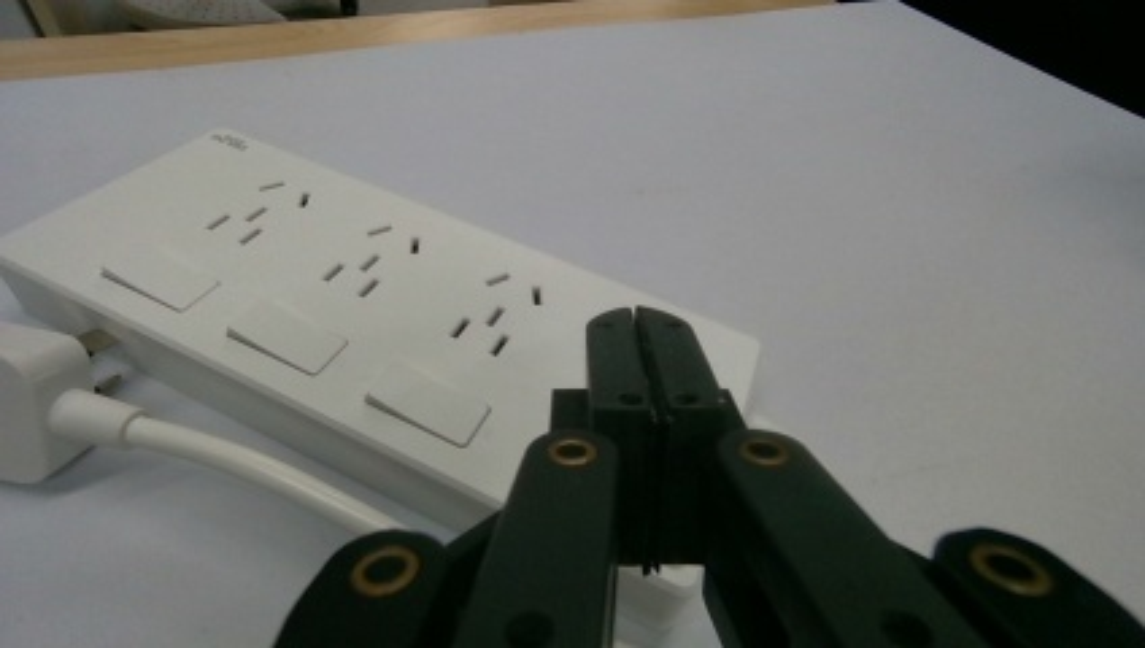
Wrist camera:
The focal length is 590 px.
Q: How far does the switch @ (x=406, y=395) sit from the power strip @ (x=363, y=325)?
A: 2.8 centimetres.
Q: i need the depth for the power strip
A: 16.3 centimetres.
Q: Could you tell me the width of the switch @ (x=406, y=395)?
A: 1.2 centimetres.
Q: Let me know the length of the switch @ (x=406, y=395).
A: 3.0 centimetres.
